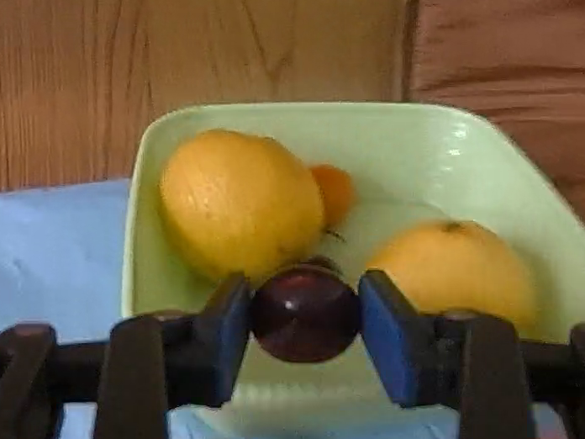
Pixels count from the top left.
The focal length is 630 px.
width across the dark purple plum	2.6 centimetres
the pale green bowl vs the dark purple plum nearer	The dark purple plum
